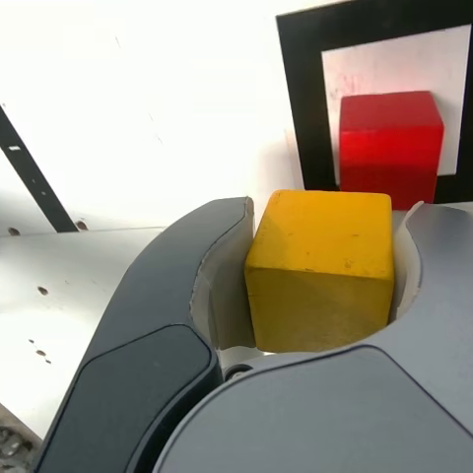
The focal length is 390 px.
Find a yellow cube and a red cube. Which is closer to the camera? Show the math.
Yellow cube: at (320, 258), depth ~ 10.2 cm
Red cube: at (390, 132), depth ~ 15.0 cm
Compare the depths: 10.2 < 15.0
Answer: yellow cube
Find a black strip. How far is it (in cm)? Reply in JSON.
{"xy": [55, 217], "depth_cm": 27.7}
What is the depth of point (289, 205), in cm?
12.0
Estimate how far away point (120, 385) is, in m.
0.066
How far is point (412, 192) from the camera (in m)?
0.164
